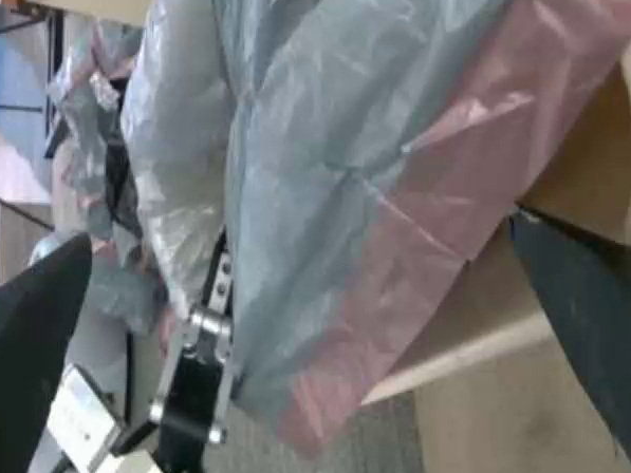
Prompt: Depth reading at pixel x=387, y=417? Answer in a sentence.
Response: Pixel x=387, y=417 sits about 25.4 inches away.

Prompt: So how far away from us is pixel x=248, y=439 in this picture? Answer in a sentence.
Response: The camera is 35.3 inches from pixel x=248, y=439.

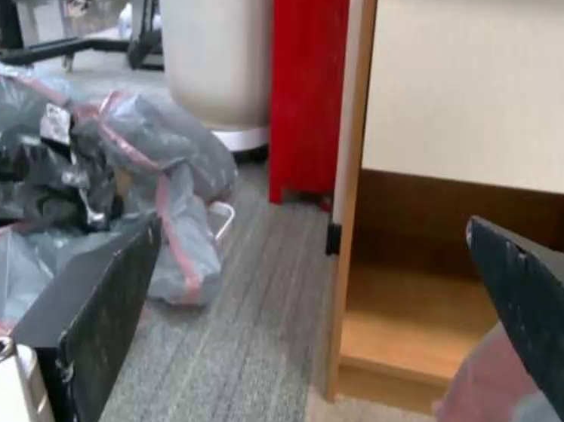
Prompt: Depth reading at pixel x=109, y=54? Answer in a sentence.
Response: Pixel x=109, y=54 sits about 90.6 inches away.

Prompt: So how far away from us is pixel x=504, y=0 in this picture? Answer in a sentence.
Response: The camera is 12.5 inches from pixel x=504, y=0.

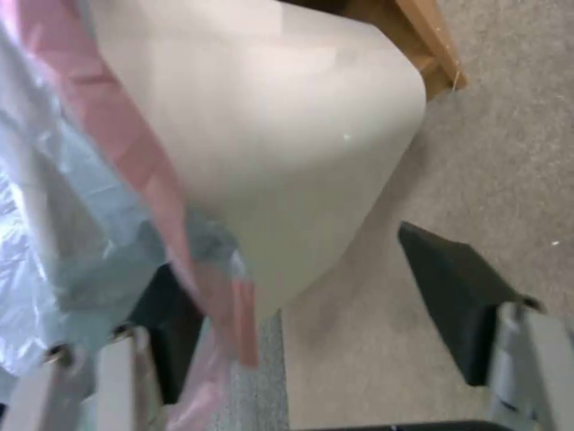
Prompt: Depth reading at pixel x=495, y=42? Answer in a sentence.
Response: Pixel x=495, y=42 sits about 15.0 inches away.

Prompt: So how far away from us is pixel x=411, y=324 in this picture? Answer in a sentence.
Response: The camera is 15.7 inches from pixel x=411, y=324.

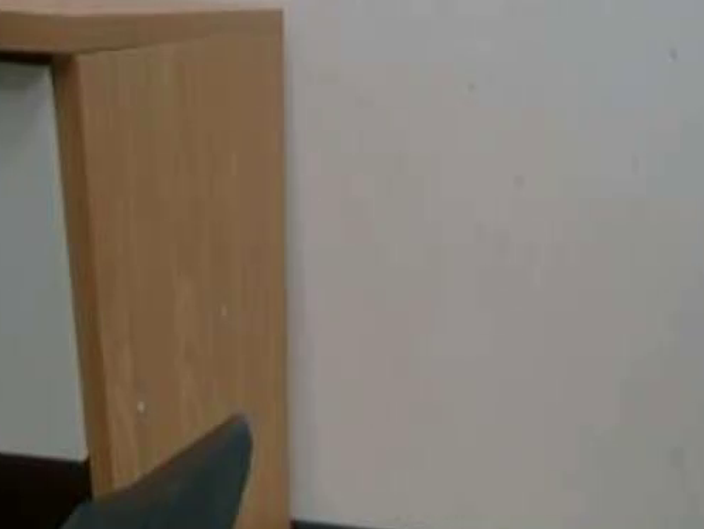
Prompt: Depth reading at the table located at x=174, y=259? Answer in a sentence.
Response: The table located at x=174, y=259 sits about 18.0 inches away.

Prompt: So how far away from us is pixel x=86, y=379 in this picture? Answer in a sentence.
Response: The camera is 15.4 inches from pixel x=86, y=379.

